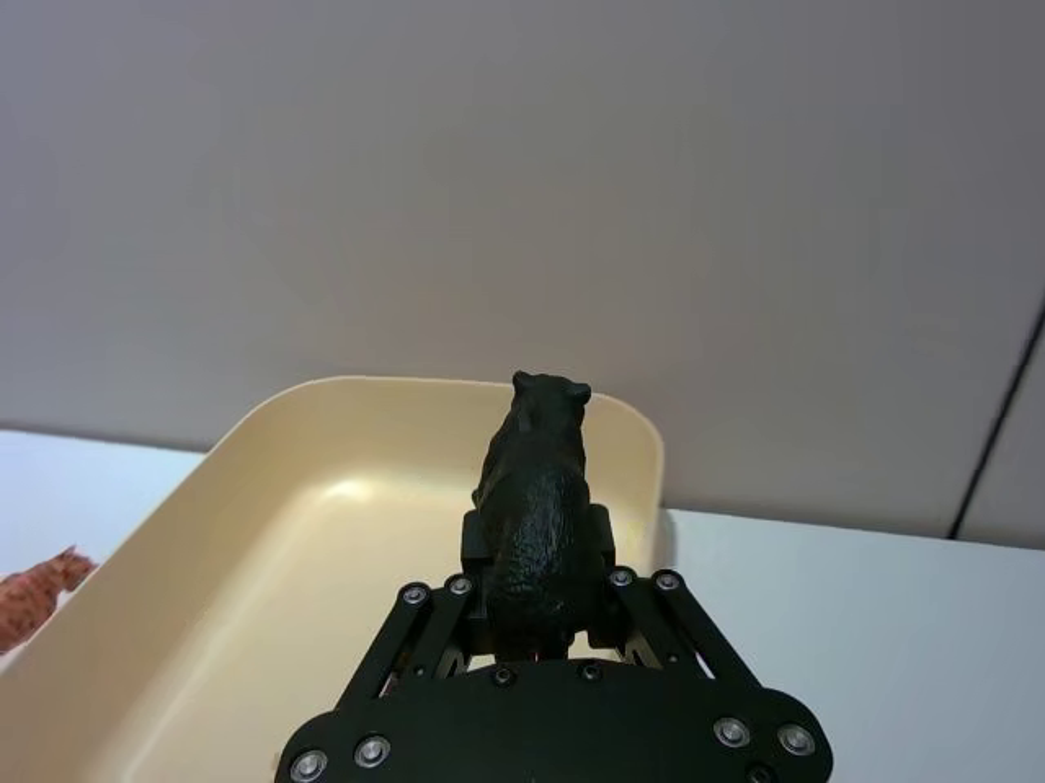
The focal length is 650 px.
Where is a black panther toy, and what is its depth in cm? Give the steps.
Pixel: (531, 480)
Edge pixels: (482, 519), (586, 511)
Size in pixels = sqrt((586 - 482)^2 + (519 - 511)^2) = 104 px
Real size: about 2.5 cm
Distance = focal length * real size / size in pixels = 650 * 2.5 / 104 = 15.6 cm
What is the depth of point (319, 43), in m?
0.263
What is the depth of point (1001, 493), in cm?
32.9
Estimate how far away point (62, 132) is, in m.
0.327
